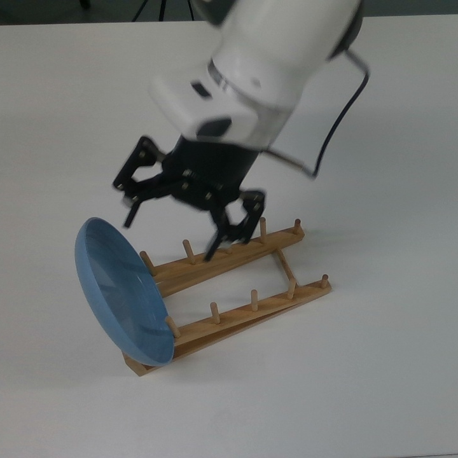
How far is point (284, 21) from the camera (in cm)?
43.9
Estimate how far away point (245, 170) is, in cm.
54.3
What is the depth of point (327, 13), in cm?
43.9
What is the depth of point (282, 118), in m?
0.503
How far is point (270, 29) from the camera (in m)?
0.445
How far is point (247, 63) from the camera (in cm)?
46.6
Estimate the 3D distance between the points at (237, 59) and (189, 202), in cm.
16.8
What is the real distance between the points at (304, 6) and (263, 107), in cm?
9.0
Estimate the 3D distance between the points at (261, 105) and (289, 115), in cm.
3.8
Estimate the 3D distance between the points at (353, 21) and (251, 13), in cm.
14.6
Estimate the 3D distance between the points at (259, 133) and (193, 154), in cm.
6.8
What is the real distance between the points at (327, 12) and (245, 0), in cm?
6.9
